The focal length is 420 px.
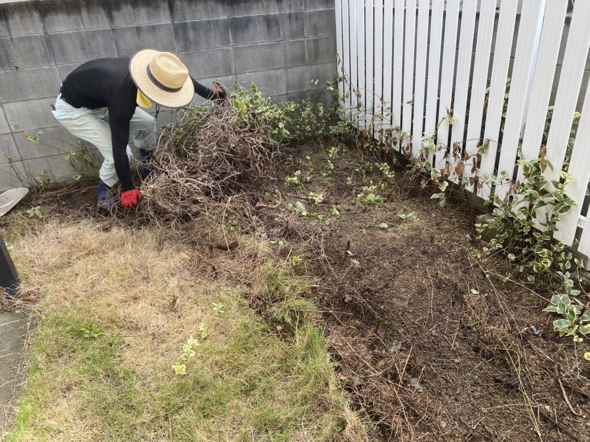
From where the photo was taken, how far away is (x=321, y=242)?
2914 mm

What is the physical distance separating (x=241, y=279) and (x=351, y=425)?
118 cm

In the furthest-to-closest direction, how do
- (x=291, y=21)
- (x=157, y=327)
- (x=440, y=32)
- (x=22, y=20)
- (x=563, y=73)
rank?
1. (x=291, y=21)
2. (x=22, y=20)
3. (x=440, y=32)
4. (x=157, y=327)
5. (x=563, y=73)

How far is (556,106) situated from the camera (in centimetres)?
212

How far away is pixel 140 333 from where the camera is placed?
93.0 inches

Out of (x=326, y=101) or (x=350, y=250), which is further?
(x=326, y=101)

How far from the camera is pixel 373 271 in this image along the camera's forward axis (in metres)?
2.61

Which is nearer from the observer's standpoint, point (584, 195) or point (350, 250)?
point (584, 195)

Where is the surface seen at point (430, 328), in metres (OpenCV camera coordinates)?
(0.71, 0.57, 2.19)

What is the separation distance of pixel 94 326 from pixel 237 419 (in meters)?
1.08

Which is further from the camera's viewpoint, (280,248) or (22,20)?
(22,20)

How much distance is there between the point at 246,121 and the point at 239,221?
34.2 inches

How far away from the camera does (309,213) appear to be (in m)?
3.26

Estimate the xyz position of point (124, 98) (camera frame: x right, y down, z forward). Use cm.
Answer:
(-124, -89, 305)

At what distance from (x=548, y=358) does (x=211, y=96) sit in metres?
3.09

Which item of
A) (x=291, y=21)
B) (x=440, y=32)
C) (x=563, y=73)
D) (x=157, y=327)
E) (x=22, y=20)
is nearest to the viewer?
(x=563, y=73)

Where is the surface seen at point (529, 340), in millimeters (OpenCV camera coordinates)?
(1149, 589, 2055)

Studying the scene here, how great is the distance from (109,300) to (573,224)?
266 cm

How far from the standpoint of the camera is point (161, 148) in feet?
11.6

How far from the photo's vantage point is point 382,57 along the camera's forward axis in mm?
3658

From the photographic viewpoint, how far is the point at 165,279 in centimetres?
275

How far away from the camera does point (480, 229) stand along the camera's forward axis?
264 cm

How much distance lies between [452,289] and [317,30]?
9.93 feet
